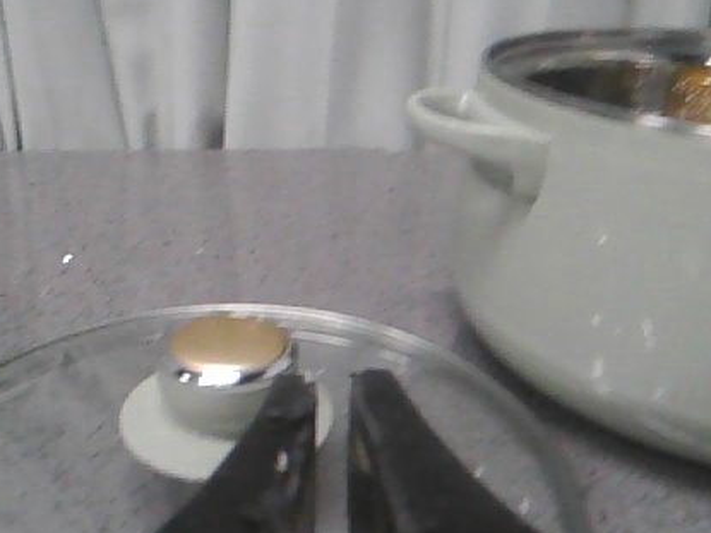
Q1. Pixel (420, 29) closer than pixel (156, 283)?
A1. No

Q2. In this picture, how far from the camera is pixel (658, 292) (inches)? No need to be exact. Use a full sentence.
A2. From the lens, pixel (658, 292) is about 11 inches away.

Q3. What is the depth value of pixel (698, 485) (inches)? No need to be exact. Use a full sentence.
A3. Pixel (698, 485) has a depth from the camera of 13 inches.

Q4. Let me know the depth of pixel (487, 413). Use inches. No need to be exact. Use a full sentence.
A4. The range from the camera to pixel (487, 413) is 14 inches.

Q5. How far from the camera would you say pixel (319, 333) is (inches)? No need to be exact. Use a full sentence.
A5. Along the camera's viewing axis, pixel (319, 333) is 16 inches out.

Q6. For this image, determine the depth of pixel (617, 467). Use inches. No need to be exact. Use a full sentence.
A6. The distance from the camera to pixel (617, 467) is 13 inches.

Q7. Give the 3D distance separating pixel (658, 292) and pixel (487, 413). Use inches. No need to be exact. Use a full sentence.
A7. From pixel (658, 292) to pixel (487, 413) it is 4 inches.

